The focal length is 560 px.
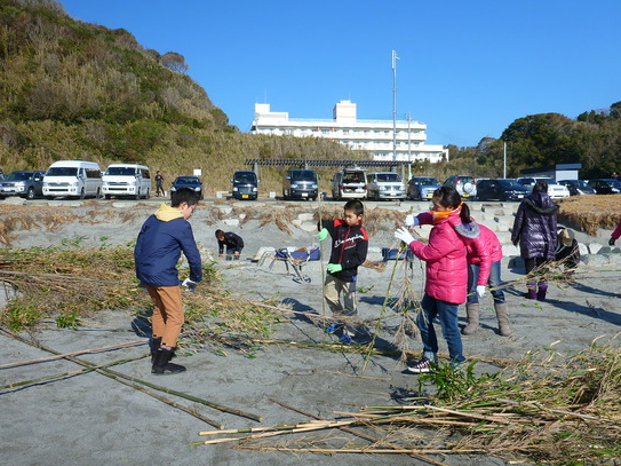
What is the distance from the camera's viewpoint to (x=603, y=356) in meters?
4.27

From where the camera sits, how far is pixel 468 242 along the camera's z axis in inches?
205

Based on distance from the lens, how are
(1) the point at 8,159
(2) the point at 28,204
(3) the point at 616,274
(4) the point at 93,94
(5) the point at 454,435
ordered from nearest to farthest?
1. (5) the point at 454,435
2. (3) the point at 616,274
3. (2) the point at 28,204
4. (1) the point at 8,159
5. (4) the point at 93,94

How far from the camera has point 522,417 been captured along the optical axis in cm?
366

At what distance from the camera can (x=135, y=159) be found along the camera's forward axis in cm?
4409

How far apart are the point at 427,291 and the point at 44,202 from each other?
21736 millimetres

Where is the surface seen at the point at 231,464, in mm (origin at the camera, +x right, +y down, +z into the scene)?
(-491, 1440, 3481)

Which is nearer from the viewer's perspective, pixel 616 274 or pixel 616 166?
pixel 616 274

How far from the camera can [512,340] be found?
6.27m

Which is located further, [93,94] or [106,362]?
[93,94]

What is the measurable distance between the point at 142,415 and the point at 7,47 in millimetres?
56296

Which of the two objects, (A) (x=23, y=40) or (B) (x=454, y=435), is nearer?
(B) (x=454, y=435)

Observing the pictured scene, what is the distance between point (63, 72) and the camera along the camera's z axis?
163 ft

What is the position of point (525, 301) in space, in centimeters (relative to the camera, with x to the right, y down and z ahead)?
(331, 106, 847)

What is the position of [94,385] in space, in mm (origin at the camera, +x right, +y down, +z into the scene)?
(-1838, 1295, 4784)

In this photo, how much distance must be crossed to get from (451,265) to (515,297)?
14.5 feet

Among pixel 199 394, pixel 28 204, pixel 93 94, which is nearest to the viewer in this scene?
pixel 199 394

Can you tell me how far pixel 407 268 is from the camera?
5862mm

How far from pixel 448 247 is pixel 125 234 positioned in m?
14.0

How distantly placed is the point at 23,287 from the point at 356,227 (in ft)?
13.7

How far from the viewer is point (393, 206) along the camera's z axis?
21533 mm

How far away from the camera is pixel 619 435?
11.5ft

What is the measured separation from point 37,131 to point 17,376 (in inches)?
1728
